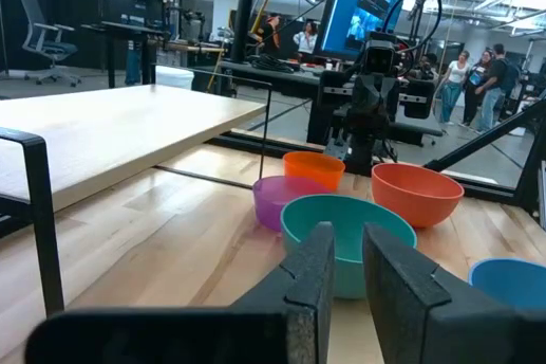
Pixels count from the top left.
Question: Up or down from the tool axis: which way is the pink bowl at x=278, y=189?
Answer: Down.

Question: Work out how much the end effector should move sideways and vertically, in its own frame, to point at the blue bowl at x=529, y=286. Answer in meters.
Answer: 0.211 m right / 0.173 m down.

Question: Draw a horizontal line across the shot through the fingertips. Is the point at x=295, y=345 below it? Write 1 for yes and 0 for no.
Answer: 1.

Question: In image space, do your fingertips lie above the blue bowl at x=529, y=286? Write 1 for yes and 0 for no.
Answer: 1.

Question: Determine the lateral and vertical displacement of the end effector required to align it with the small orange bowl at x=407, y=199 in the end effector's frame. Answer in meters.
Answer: 0.121 m right / 0.149 m down.

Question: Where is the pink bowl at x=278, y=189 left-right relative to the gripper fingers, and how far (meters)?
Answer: 0.075 m left.

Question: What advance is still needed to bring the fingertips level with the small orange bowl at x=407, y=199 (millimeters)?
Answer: 369 mm.

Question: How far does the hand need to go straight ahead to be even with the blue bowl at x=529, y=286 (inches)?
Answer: 7.8 in.

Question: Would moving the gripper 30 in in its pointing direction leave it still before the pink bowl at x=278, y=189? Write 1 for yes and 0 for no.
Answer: 0

